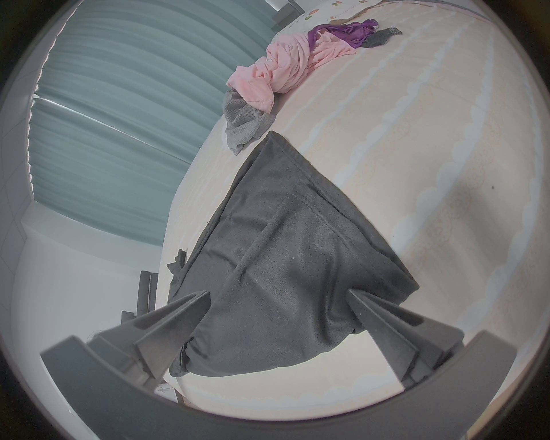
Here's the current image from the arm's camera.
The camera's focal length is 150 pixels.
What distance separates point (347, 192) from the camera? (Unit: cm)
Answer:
12.6 cm
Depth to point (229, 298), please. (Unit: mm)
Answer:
191 mm
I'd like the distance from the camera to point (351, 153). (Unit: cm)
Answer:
13.2 cm
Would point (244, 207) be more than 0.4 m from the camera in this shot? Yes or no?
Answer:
no
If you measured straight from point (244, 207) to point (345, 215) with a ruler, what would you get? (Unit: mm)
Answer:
152 mm
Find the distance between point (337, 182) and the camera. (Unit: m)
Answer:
0.135 m
